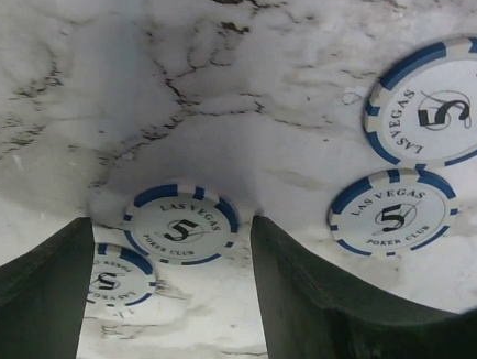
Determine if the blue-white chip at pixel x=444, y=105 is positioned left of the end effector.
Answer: no
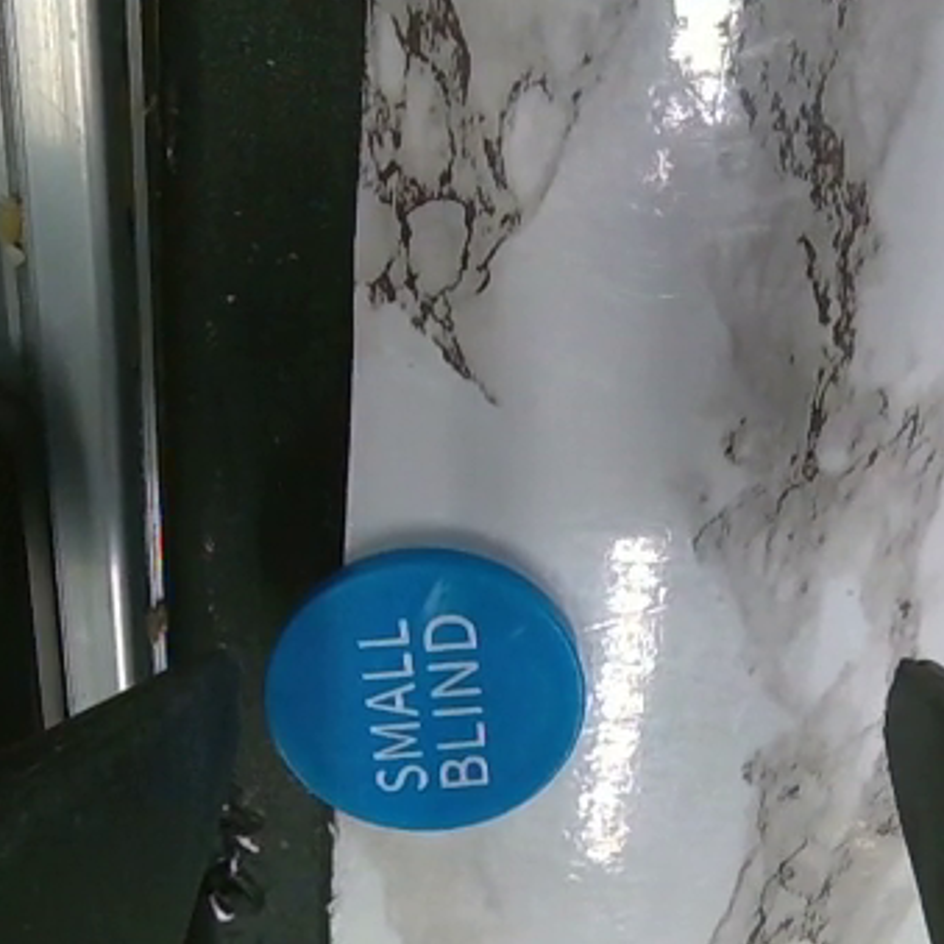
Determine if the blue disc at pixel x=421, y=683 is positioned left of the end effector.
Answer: yes
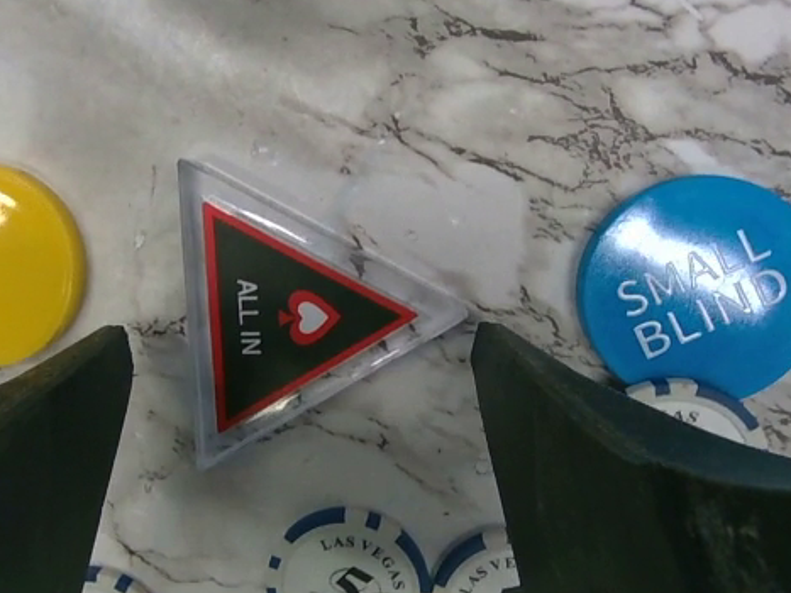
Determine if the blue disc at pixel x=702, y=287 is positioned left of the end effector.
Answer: no
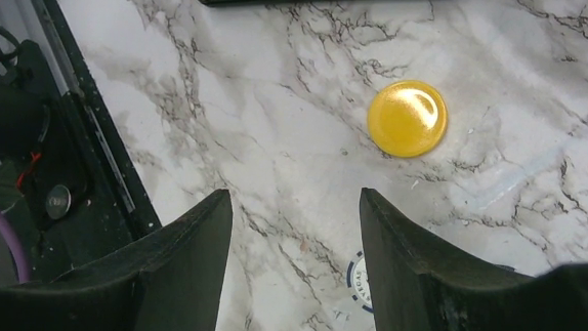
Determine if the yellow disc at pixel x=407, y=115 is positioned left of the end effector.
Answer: no
